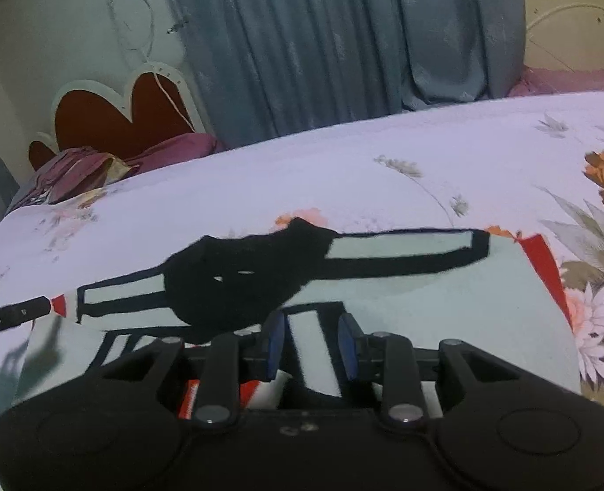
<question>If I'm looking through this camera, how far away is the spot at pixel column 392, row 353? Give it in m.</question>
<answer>0.09</answer>
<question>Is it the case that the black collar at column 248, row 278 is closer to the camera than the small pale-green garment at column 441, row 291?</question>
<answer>Nope.</answer>
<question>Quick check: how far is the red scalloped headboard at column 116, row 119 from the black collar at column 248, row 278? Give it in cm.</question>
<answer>167</answer>
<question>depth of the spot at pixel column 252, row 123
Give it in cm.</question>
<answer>142</answer>
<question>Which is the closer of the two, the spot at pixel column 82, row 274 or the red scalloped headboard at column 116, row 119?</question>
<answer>spot at pixel column 82, row 274</answer>
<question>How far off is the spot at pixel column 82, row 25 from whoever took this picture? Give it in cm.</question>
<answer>115</answer>
